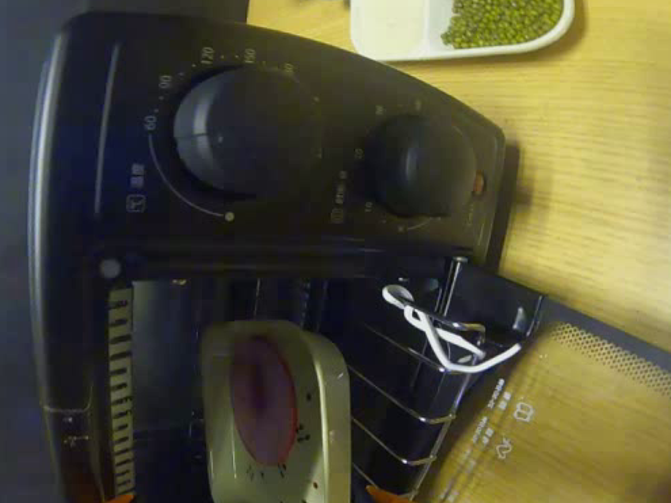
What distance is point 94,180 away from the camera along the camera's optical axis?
86mm

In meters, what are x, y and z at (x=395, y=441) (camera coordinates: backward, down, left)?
(-0.158, 0.084, -0.027)

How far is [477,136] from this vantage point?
157 mm

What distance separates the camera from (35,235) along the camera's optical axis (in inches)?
3.26

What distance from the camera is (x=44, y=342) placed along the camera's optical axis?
0.09 metres

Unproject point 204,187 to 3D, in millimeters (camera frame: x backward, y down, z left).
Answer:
(-100, -18, 31)

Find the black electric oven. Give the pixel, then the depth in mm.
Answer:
(262, 163), 96 mm

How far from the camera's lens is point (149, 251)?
0.10 metres

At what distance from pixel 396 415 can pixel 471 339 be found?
49 mm

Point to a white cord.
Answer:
(441, 340)

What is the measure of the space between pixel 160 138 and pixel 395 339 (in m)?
0.12

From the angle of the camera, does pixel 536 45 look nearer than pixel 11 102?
Yes

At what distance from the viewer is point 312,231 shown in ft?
0.40

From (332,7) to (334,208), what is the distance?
0.25m

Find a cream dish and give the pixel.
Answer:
(288, 488)

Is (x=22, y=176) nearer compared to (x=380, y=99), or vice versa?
(x=380, y=99)

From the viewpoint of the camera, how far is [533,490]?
14.4 centimetres

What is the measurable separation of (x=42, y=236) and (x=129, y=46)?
5.5 centimetres

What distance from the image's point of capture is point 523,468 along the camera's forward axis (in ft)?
0.49

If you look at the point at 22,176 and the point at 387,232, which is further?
the point at 22,176
